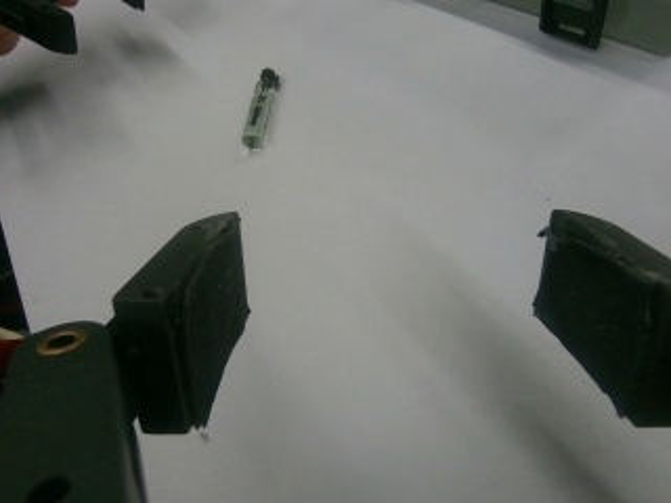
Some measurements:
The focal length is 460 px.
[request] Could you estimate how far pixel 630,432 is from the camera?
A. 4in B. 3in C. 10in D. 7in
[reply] A
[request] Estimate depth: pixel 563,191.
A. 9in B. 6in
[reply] B
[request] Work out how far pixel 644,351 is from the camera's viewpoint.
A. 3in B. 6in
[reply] A
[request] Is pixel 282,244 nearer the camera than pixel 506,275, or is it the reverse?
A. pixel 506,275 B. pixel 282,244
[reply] A
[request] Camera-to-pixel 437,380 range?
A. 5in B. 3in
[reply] A
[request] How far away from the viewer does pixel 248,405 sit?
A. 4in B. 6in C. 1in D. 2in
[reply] B
